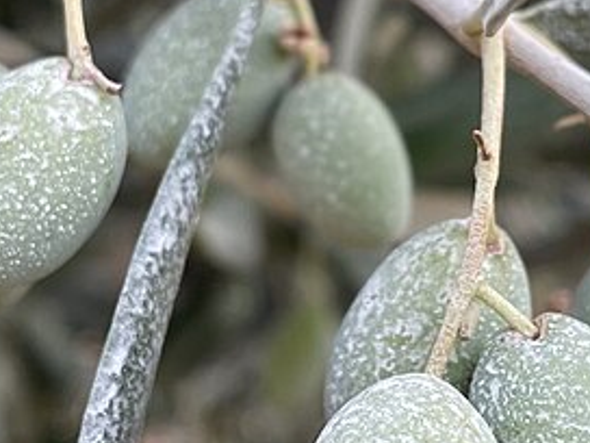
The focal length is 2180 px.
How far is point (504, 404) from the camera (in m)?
0.144
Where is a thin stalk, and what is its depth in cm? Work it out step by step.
Location: (478, 198)
Opposite edges: (443, 372), (499, 33)
Size in the image = √((499 − 443)² + (372 − 33)²) = 344 px
Actual size ≈ 2.3 cm
Distance from the camera = focal length × actual size / size in the image = 2180 × 2.3 / 344 = 14.6 cm
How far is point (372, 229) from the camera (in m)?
0.189
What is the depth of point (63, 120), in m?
0.152
